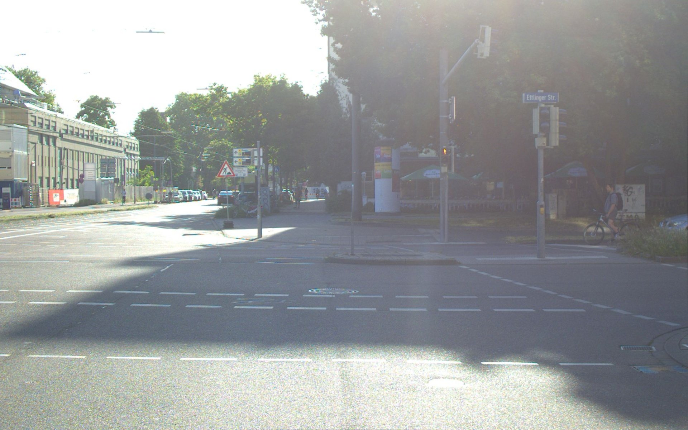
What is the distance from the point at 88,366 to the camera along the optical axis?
428 inches

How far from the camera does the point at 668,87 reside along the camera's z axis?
42.1 metres

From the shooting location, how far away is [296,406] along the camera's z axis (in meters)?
9.13

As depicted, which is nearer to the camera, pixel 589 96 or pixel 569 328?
pixel 569 328

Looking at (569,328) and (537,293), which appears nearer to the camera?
(569,328)

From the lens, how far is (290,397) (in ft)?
31.4

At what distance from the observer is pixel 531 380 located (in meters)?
10.5

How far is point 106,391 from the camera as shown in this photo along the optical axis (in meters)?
9.58

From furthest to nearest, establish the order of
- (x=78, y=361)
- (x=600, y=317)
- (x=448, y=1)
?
(x=448, y=1) > (x=600, y=317) > (x=78, y=361)

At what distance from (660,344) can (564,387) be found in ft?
10.6

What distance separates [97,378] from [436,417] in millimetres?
3086

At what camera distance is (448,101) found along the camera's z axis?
4626cm

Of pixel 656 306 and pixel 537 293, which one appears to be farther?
pixel 537 293

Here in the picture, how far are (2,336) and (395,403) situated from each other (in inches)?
212

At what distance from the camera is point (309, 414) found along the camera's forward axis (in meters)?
8.79

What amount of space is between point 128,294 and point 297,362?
23.5 ft

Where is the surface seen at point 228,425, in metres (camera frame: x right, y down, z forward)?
(-0.76, 1.44, 8.28)

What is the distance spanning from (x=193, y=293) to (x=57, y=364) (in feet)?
24.1

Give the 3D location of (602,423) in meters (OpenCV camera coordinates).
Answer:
(1.83, 1.49, 8.64)

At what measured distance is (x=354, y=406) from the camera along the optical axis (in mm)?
9102

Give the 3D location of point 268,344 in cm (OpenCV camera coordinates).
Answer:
(-76, 138, 1271)

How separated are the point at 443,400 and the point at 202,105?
70.2 meters

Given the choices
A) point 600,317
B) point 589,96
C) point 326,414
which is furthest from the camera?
point 589,96
